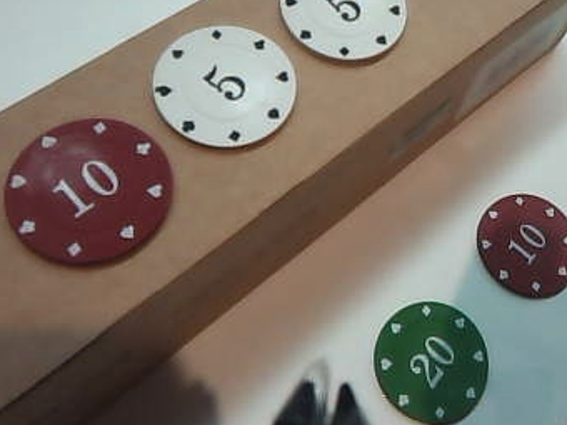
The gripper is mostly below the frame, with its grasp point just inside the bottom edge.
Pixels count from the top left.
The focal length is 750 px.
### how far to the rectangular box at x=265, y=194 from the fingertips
Something like 109 millimeters.

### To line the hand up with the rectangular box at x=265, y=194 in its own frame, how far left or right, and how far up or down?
You'd move 26 millimeters to the left and 36 millimeters down.

